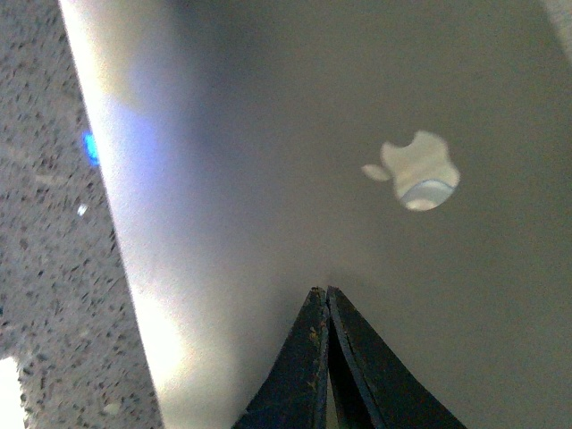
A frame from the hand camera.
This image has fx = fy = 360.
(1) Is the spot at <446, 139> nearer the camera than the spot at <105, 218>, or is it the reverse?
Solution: The spot at <105, 218>
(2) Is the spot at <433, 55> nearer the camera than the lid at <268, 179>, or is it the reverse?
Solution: The lid at <268, 179>
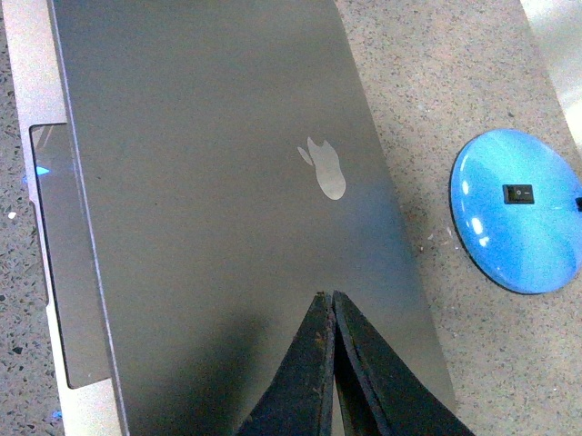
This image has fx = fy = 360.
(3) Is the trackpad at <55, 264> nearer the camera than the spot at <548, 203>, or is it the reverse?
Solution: The trackpad at <55, 264>
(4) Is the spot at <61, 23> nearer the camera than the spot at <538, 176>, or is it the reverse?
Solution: The spot at <61, 23>
